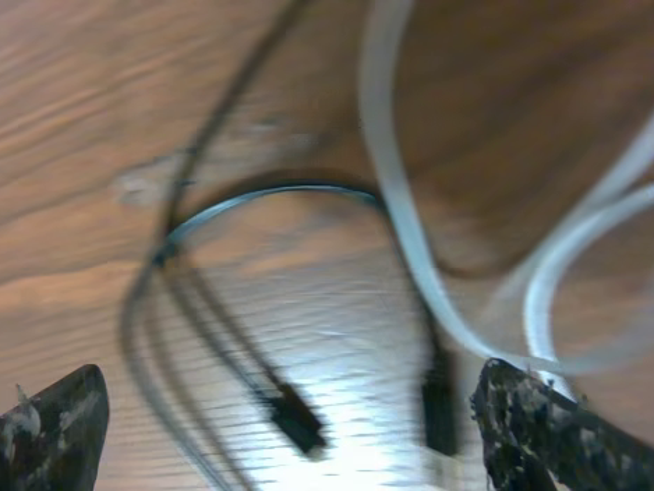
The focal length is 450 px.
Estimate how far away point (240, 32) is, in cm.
16.1
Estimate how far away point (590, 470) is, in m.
0.065
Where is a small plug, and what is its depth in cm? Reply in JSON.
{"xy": [293, 417], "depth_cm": 17.0}
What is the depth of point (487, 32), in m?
0.137
